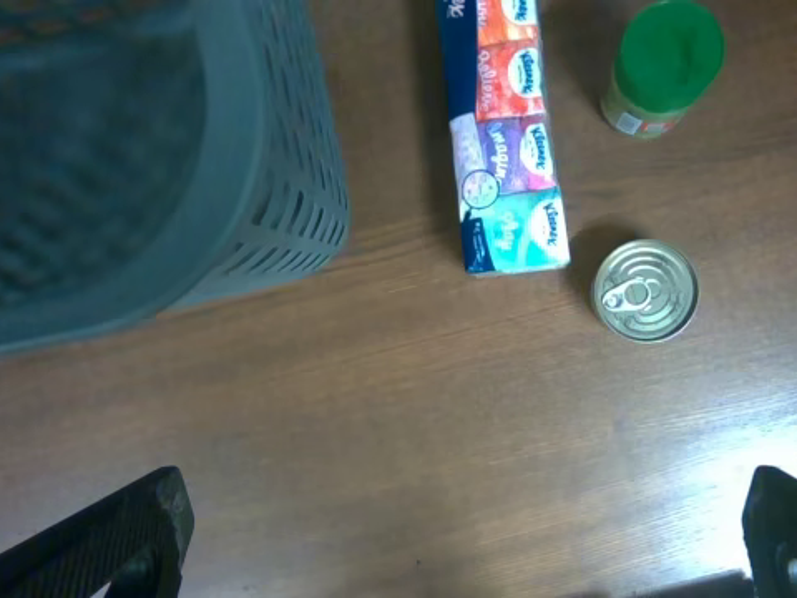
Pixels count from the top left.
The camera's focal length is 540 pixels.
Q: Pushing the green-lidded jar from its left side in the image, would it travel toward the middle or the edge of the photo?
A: the edge
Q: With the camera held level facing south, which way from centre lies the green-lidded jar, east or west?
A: west
